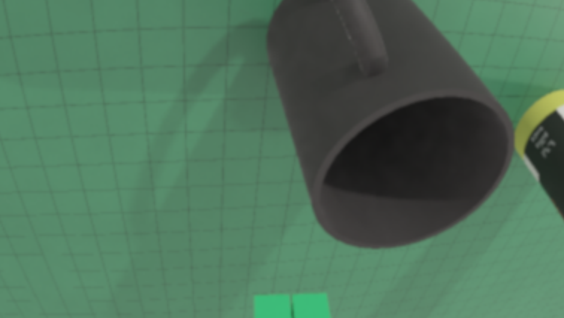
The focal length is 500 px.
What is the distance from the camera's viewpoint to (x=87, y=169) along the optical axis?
0.949 feet

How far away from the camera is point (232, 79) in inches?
10.44

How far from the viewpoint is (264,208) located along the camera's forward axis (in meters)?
0.34

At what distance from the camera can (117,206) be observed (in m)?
0.32

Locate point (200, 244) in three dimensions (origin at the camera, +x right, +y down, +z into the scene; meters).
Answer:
(-0.059, 0.062, 0.356)

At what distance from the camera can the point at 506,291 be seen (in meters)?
0.52

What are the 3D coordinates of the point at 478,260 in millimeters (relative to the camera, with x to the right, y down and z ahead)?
(191, 99, 451)

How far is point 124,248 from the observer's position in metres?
0.35

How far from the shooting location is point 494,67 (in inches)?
11.47

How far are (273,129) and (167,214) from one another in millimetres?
97

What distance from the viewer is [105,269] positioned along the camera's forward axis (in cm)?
36.0
